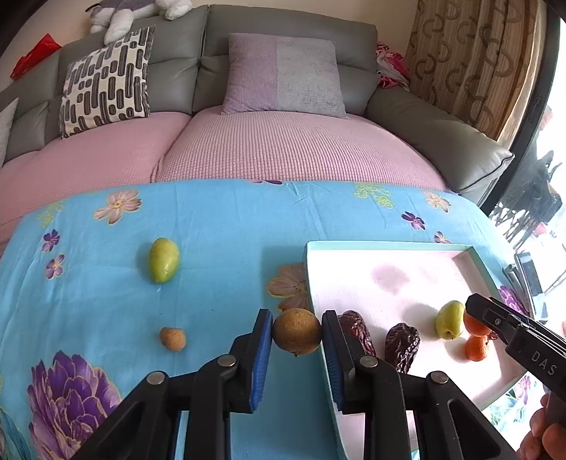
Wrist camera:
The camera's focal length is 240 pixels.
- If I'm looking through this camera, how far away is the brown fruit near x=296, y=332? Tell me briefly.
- In this image, the depth of the brown fruit near x=296, y=332 is roughly 4.0 inches.
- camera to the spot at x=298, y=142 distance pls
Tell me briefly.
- In camera coordinates, the spot at x=298, y=142 has a depth of 19.7 inches.
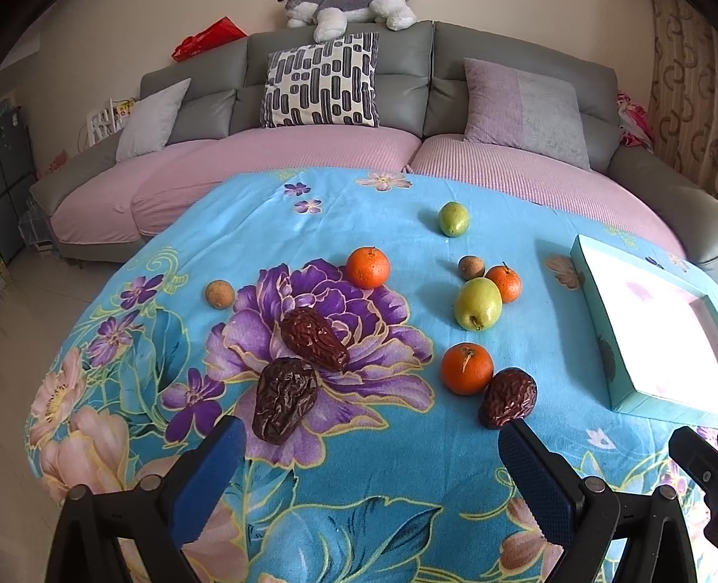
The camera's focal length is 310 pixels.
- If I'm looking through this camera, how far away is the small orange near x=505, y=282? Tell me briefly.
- In this image, the depth of the small orange near x=505, y=282 is roughly 9.4 inches.
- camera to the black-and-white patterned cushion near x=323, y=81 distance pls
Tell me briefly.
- In camera coordinates, the black-and-white patterned cushion near x=323, y=81 has a depth of 30.4 inches.
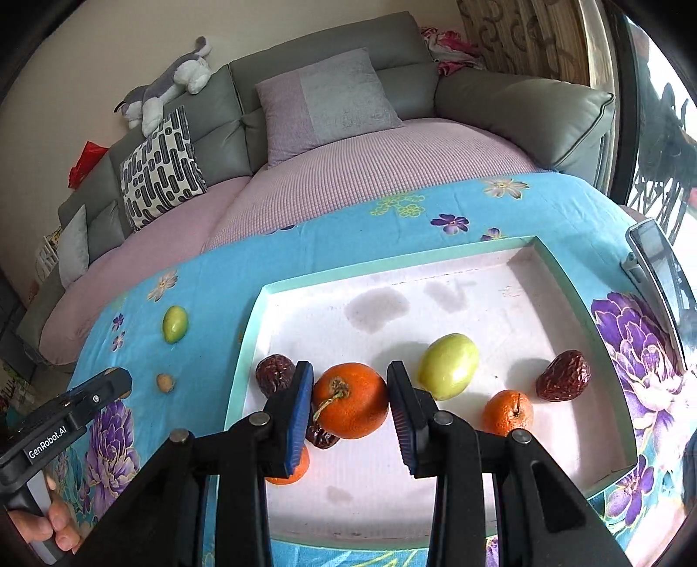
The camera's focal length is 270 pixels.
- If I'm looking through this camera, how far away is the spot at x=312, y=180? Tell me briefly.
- In this image, the depth of the spot at x=312, y=180 is roughly 19.1 inches.
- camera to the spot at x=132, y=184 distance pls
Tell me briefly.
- In camera coordinates, the spot at x=132, y=184 has a depth of 26.9 inches.
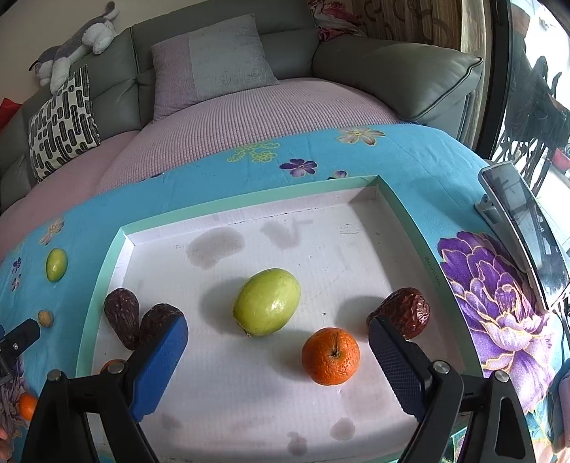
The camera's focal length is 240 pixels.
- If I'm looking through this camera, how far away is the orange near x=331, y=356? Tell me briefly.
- In this image, the depth of the orange near x=331, y=356 is roughly 4.7 inches.
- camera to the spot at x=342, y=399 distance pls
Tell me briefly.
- In camera coordinates, the spot at x=342, y=399 has a depth of 4.8 inches.
